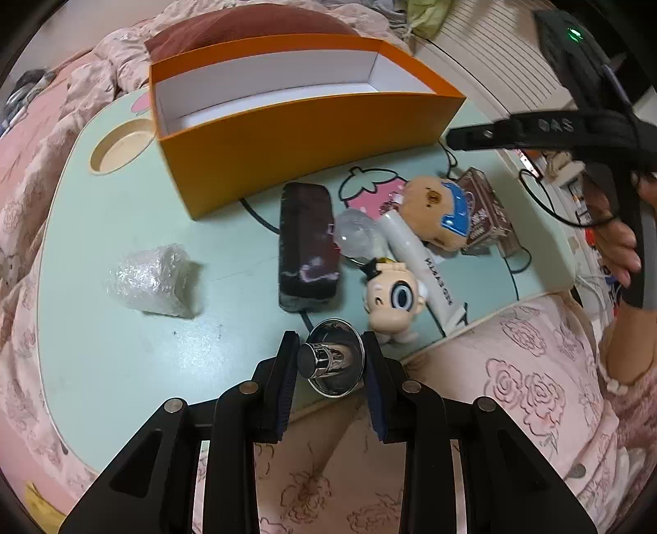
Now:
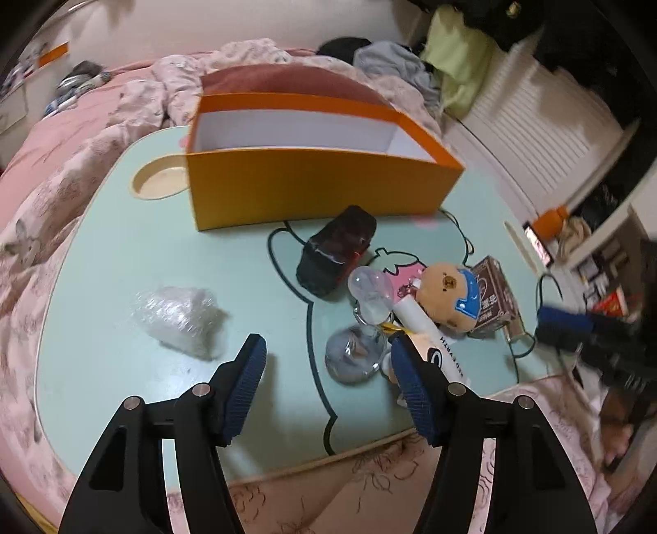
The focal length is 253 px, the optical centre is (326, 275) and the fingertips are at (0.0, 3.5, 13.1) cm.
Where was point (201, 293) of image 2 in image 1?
[169, 250]
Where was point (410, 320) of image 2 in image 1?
[394, 239]
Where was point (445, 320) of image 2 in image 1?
[431, 238]
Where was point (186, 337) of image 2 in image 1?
[162, 299]
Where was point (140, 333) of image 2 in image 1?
[123, 310]
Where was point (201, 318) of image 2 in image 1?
[171, 275]
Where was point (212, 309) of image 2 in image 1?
[184, 263]
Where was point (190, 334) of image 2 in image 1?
[164, 294]
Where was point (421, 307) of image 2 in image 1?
[406, 222]
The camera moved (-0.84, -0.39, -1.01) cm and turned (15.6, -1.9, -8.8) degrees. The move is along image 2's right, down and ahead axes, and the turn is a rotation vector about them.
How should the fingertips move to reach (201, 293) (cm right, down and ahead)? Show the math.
Match in image 1: (169, 250)
Lens distortion: too large to triangulate
Depth ≈ 12.2 cm
Right of the camera ≈ -6.6 cm
Down from the camera ≈ 1.0 cm
Offset = (right, down, depth) - fingertips = (-6.6, 1.0, 12.2) - (0.0, 3.5, 13.1) = (-6.6, -2.5, -0.9) cm
Between the fingers? no
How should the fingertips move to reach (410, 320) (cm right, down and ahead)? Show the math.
Match in image 1: (394, 239)
Lens distortion: small
With the camera's turn undone = (394, 239) rotated by (-15.6, 1.9, 8.8) degrees = (403, 320)
Shift in x = 403 - 410 = -7 px, too small to triangulate
Depth ≈ 15.7 cm
Right of the camera ≈ 5.5 cm
Down from the camera ≈ 3.0 cm
Offset = (right, down, depth) - fingertips = (5.5, 3.0, 15.7) - (0.0, 3.5, 13.1) = (5.5, -0.5, 2.6) cm
Between the fingers? no
